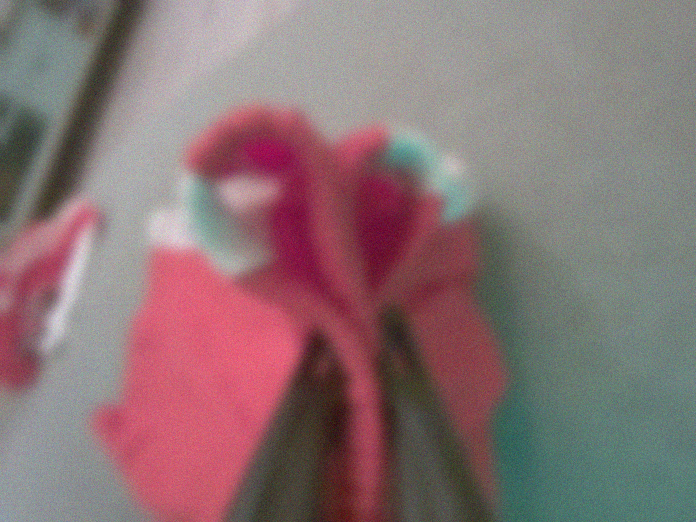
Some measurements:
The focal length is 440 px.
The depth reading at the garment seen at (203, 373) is 23.9cm.
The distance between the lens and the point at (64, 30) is 206.6cm.
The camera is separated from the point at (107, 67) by 252.9cm.
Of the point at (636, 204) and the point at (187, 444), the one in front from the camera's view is the point at (636, 204).
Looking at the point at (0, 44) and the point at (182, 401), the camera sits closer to the point at (182, 401).
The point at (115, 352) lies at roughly 34.2cm from the camera.
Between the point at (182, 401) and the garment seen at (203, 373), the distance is 2.1cm.
